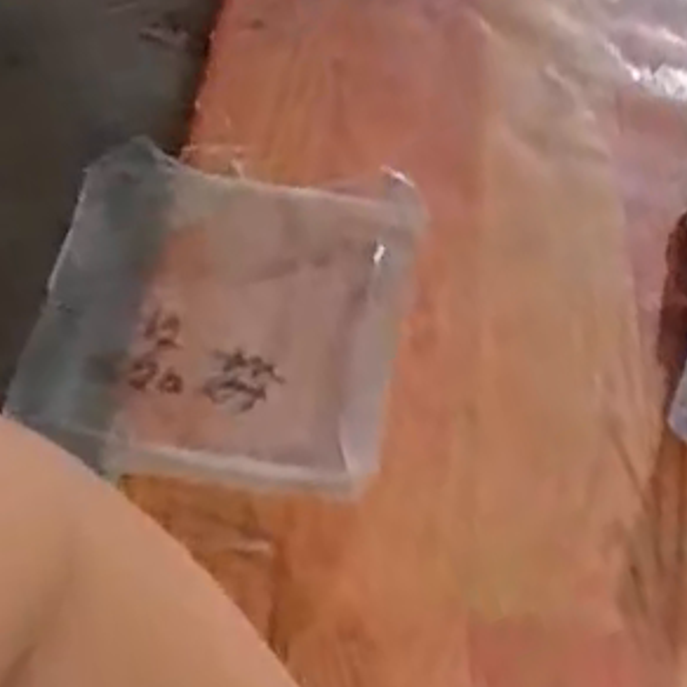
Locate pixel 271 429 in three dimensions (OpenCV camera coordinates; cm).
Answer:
(-3.5, 4.2, 67.3)

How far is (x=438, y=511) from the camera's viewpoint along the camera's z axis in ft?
2.070

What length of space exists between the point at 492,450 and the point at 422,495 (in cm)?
4.5

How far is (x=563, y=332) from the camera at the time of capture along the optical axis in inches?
27.96

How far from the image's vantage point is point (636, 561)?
62.9 centimetres

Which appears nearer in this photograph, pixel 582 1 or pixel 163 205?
pixel 163 205

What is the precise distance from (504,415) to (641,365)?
0.286ft

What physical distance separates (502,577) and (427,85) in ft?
1.084

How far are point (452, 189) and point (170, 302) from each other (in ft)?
0.590

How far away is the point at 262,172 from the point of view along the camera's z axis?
0.789 meters

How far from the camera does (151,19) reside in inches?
81.11

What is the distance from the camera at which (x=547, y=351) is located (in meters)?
0.701

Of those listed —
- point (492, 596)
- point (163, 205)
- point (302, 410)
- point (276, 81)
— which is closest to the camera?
point (492, 596)

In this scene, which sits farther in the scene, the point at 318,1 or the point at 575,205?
the point at 318,1

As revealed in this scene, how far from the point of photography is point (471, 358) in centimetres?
69.0

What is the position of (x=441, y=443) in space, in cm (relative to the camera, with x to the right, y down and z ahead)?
(4.7, 4.8, 65.1)

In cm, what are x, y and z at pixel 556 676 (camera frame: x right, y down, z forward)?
(9.2, 14.3, 59.3)

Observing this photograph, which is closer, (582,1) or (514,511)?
(514,511)

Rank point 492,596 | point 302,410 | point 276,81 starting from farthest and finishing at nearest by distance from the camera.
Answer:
point 276,81 → point 302,410 → point 492,596

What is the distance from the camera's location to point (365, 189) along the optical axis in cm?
74.7

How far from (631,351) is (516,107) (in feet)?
0.590

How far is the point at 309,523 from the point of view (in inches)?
24.84

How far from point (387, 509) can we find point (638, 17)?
0.435 meters
